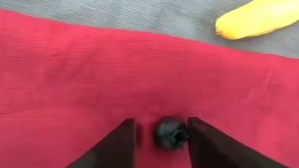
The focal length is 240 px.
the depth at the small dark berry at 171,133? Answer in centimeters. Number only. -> 10.1
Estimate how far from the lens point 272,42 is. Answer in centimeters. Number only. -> 12.2
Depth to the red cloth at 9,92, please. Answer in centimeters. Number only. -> 9.2
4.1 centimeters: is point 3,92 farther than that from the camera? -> Yes
